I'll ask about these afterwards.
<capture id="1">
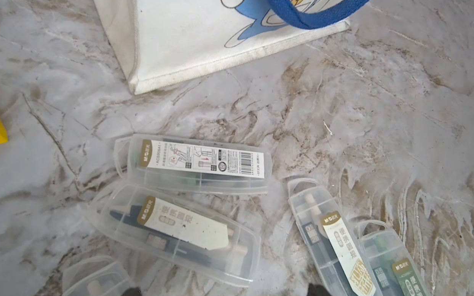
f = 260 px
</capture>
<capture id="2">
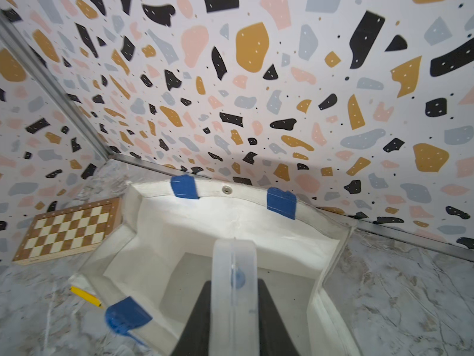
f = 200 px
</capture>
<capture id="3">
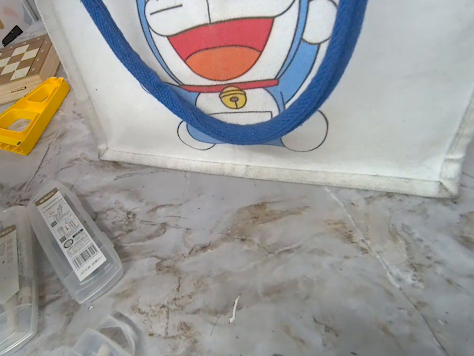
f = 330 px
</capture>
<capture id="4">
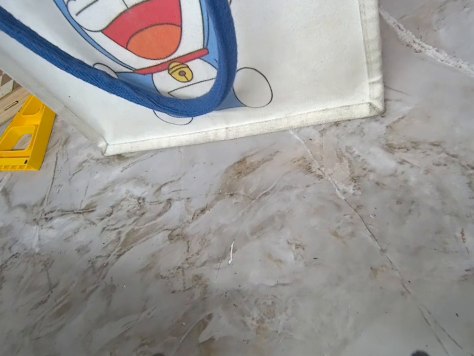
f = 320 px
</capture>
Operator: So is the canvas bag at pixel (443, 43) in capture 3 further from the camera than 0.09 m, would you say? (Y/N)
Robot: Y.
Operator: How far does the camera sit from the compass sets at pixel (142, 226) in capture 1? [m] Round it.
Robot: It's roughly 0.21 m from the lens.
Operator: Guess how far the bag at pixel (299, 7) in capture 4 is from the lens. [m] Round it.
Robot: Roughly 0.20 m.
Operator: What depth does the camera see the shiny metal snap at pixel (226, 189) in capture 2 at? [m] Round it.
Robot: The camera is 0.30 m from the shiny metal snap at pixel (226, 189) in capture 2.
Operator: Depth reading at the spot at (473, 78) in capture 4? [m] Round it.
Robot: It's about 0.23 m away.
